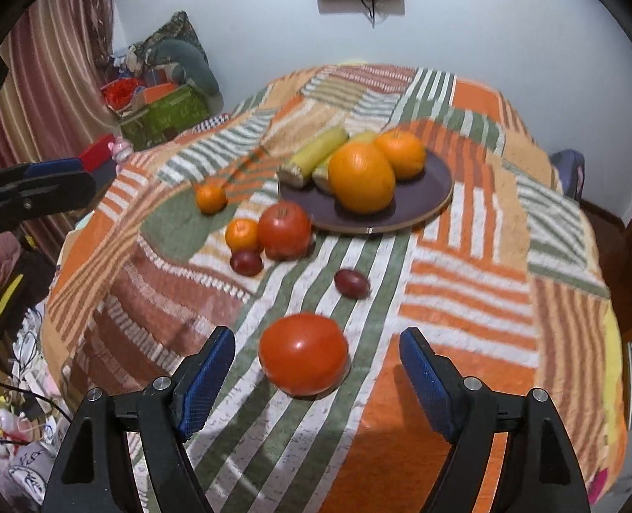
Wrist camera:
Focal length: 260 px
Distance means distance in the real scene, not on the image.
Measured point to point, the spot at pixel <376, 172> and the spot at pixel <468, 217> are 10.1 cm apart.
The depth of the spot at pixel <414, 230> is 21.6 cm.
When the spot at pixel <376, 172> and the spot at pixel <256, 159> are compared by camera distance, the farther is the spot at pixel <256, 159>.
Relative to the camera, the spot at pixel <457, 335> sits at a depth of 14.8 cm.
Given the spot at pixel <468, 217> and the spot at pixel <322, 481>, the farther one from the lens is the spot at pixel <468, 217>.
